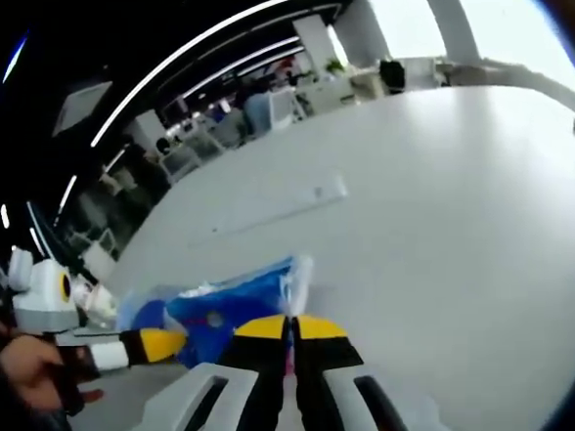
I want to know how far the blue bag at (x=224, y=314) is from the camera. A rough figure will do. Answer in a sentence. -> The distance from the camera to the blue bag at (x=224, y=314) is 14 cm.
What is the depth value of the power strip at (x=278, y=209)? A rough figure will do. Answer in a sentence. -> In this image, the depth of the power strip at (x=278, y=209) is roughly 34 cm.
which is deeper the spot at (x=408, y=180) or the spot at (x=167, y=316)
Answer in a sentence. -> Of the spot at (x=408, y=180) and the spot at (x=167, y=316), the more distant from the viewpoint is the spot at (x=408, y=180).
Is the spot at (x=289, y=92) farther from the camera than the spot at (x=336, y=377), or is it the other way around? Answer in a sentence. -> Out of the spot at (x=289, y=92) and the spot at (x=336, y=377), the one further from the camera is the spot at (x=289, y=92).
